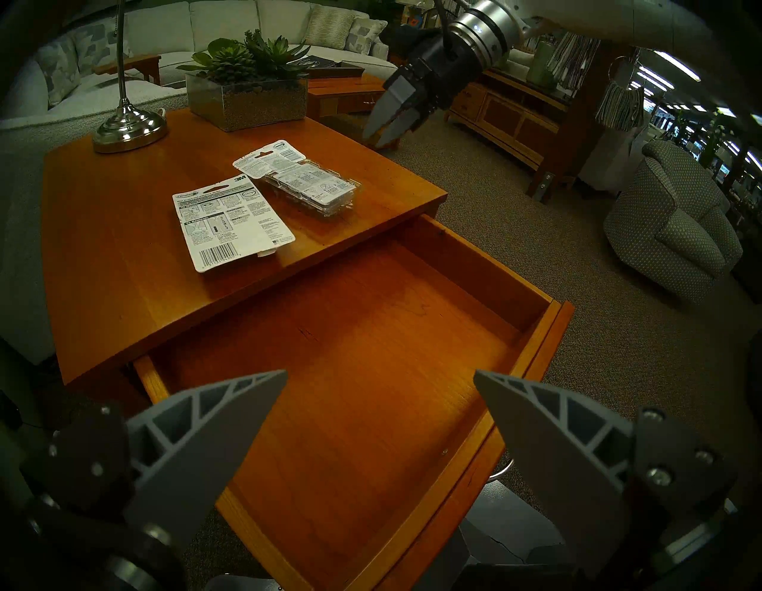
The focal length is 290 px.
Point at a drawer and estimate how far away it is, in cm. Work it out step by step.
Position in the image: (469, 99)
Edges: (462, 116), (475, 84)
Apparent size = √((475 − 462)² + (116 − 84)²) = 35 px
Real size ≈ 34.7 cm
Distance from the camera = focal length × real size ÷ apparent size = 290 × 34.7 ÷ 35 = 287.5 cm
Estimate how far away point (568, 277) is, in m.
1.516
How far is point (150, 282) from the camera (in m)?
0.255
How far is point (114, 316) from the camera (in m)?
0.223
